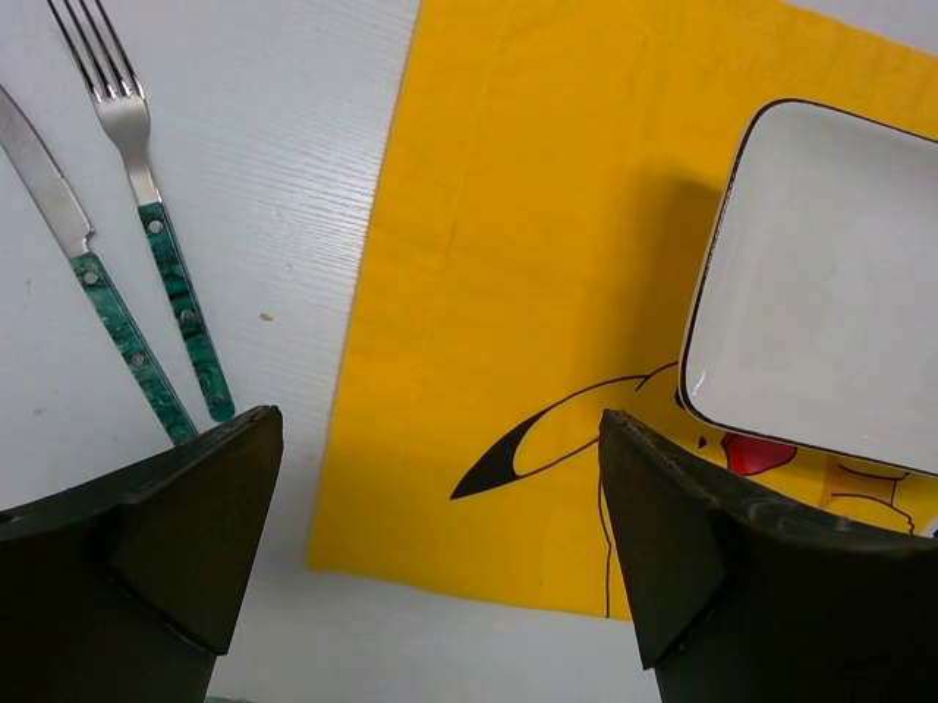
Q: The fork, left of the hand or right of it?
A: left
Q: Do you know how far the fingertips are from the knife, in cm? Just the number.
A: 26.3
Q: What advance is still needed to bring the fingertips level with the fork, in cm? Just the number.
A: 21.3
